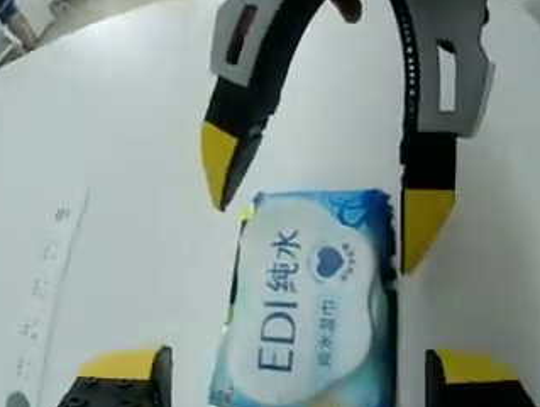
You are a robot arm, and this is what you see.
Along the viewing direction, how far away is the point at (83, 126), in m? 0.426 meters
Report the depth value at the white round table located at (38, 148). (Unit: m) 0.433 meters
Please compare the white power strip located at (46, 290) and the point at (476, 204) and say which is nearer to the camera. The point at (476, 204)
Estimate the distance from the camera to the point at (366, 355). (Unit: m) 0.160 meters
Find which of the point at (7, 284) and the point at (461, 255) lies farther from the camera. The point at (7, 284)
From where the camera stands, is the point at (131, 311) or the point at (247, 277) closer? The point at (247, 277)
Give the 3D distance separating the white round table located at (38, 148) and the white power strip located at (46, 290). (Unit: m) 0.238 meters
